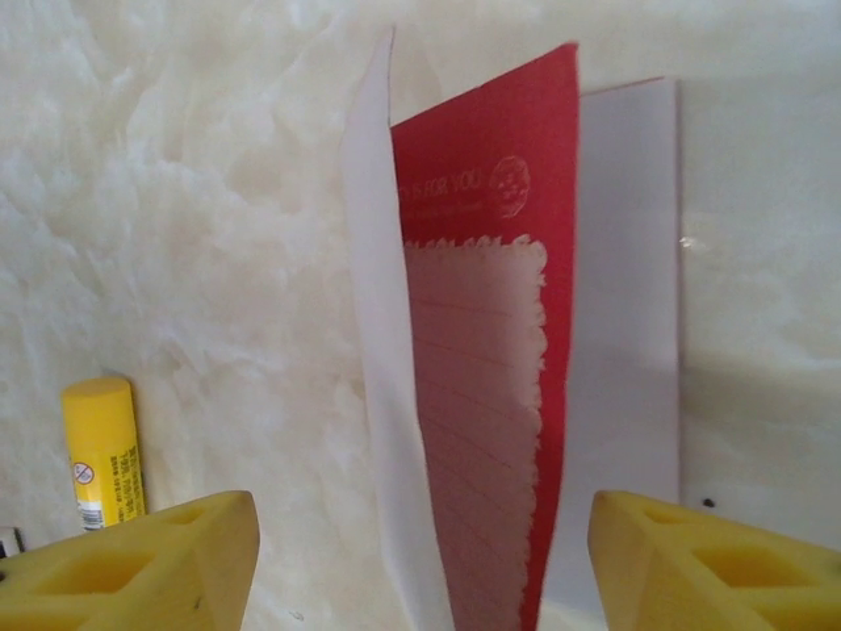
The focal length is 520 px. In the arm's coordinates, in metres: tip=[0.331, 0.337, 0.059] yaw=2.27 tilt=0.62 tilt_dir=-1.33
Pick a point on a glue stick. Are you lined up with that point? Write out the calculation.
Glue stick: at (101, 454)
Going straight down, the gripper lands at: (521, 429)
Offset right in the picture: about -0.171 m
Offset up in the picture: about -0.042 m
Picture right, in the arm's axes = (cos(yaw), sin(yaw)) = (cos(2.27), sin(2.27)) = (-0.644, 0.765)
Picture up, in the arm's axes = (-sin(yaw), cos(yaw)) = (-0.765, -0.644)
Move = offset right * picture right + offset up * picture up = -0.171 * (-0.644, 0.765) + (-0.042) * (-0.765, -0.644) = (0.142, -0.104) m
New position = tip + move = (0.331, 0.337) + (0.142, -0.104) = (0.473, 0.233) m
Length of the move = sqrt(0.142^2 + (-0.104)^2) = 0.176 m
Lined up (within 0.02 m)? 0.176 >= 0.02, so no
